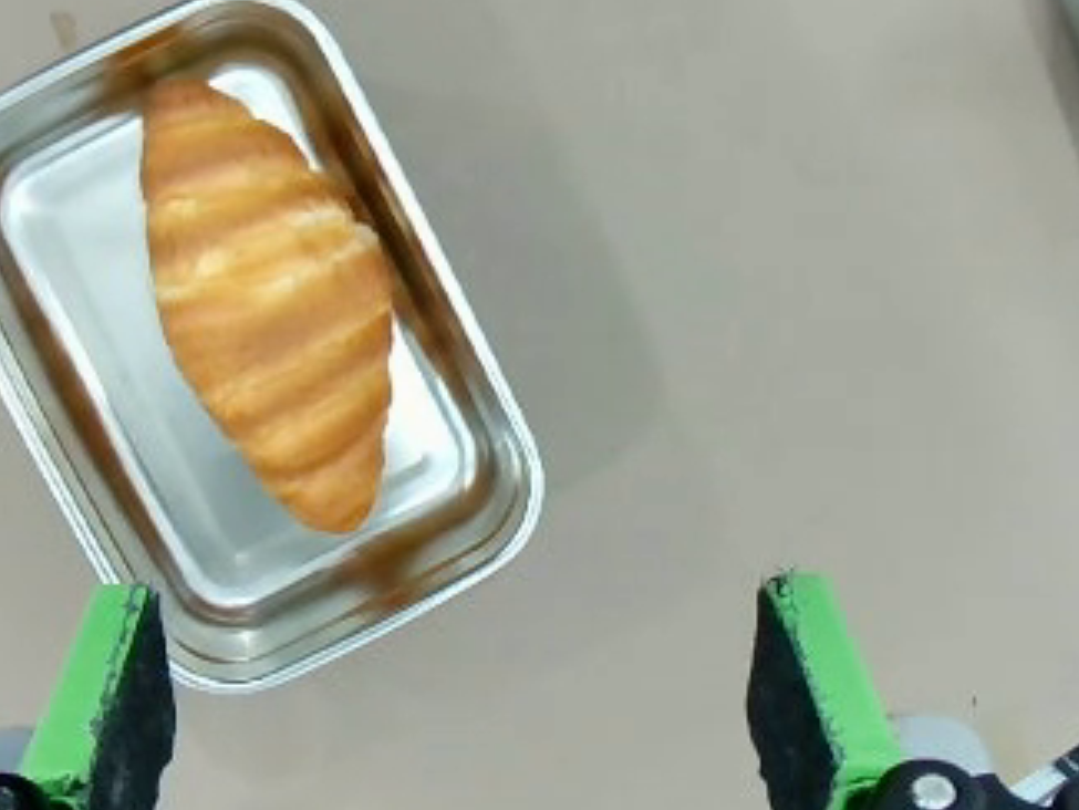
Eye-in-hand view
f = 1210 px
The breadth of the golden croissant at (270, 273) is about 0.067 metres.
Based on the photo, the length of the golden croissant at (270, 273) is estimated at 0.124 metres.
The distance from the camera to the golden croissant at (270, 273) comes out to 0.338 metres.
